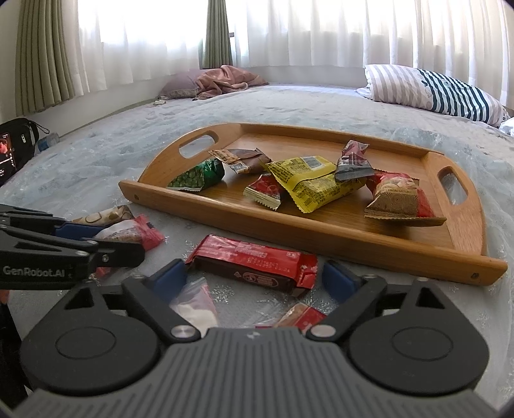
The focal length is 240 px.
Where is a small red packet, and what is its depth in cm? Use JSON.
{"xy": [284, 270], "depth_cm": 13.9}
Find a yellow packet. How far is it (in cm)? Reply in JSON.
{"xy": [307, 179], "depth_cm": 20.9}
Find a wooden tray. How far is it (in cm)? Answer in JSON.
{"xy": [448, 251], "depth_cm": 12.1}
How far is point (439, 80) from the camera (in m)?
0.857
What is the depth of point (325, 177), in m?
0.217
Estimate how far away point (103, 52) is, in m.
0.813
